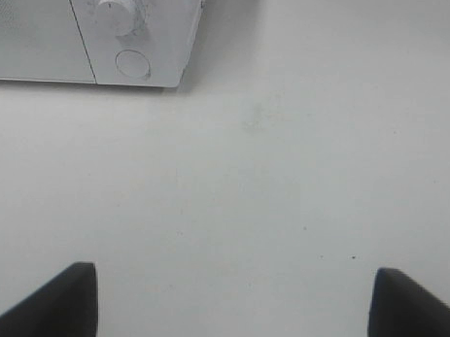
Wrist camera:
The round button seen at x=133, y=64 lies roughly 0.43 m from the fingertips.
